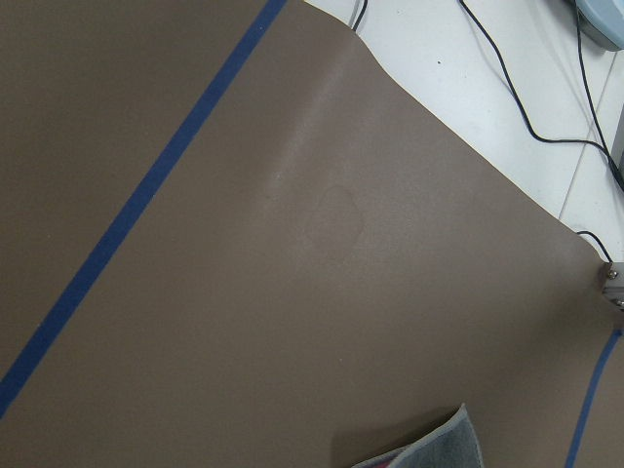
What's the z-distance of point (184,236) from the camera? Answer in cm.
Roughly 27.3 centimeters.
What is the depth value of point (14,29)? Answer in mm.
Roughly 247 millimeters.
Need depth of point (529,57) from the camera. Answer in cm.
Roughly 56.3 centimeters.
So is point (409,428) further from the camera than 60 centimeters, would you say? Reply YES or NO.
NO.
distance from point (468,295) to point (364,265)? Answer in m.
Roughly 0.097 meters.
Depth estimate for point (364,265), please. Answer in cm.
Roughly 32.2 centimeters.
